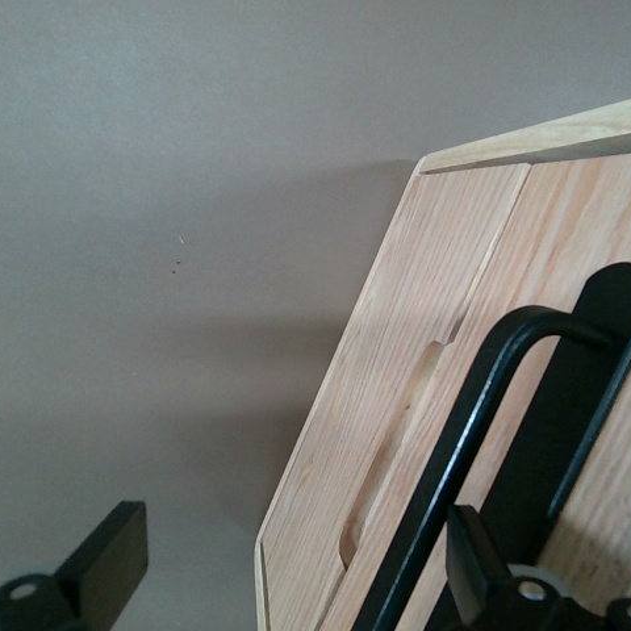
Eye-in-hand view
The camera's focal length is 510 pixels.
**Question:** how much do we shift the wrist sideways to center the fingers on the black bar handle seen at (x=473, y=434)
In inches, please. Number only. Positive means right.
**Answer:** 2.0

